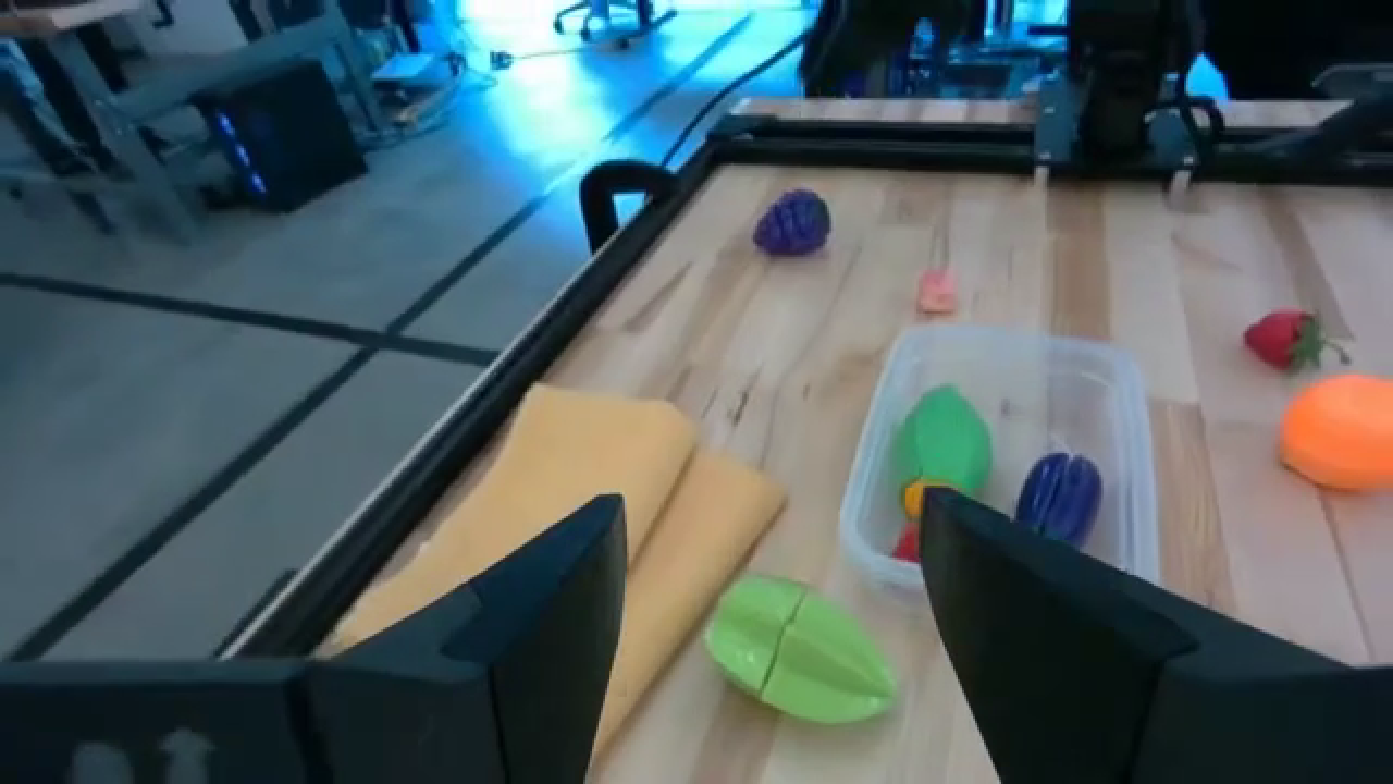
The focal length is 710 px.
1. With the green toy vegetable at [795, 652] as the reference, is the red strawberry at [1285, 338] to its left or right in the image?
right
2. As seen in the frame, should the red strawberry at [1285, 338] be carried up or down to reach the green toy vegetable at [795, 652]?
down
3. The green toy vegetable at [795, 652] wider than 0.03 meters? (yes/no)
yes
